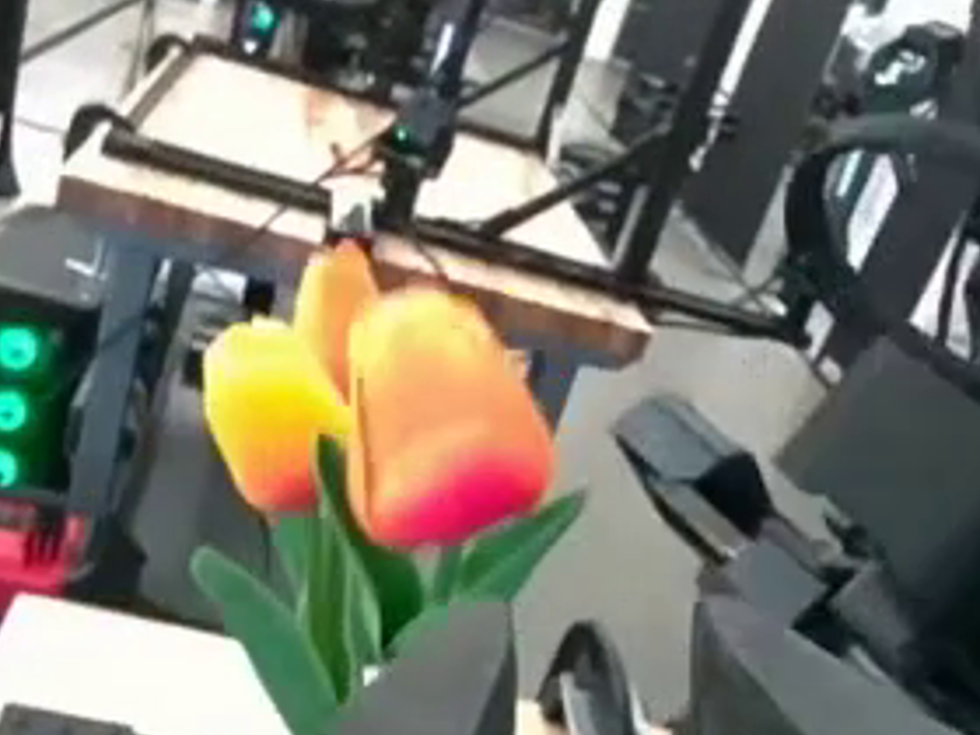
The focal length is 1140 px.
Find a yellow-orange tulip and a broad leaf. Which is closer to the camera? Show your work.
Yellow-orange tulip: pixel (274, 400), depth: about 24.3 cm
Broad leaf: pixel (260, 621), depth: about 28.2 cm
Comparison: 24.3 < 28.2
Closer to the camera: yellow-orange tulip
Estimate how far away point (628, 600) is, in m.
2.55
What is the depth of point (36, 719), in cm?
53.0
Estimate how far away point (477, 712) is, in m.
0.08
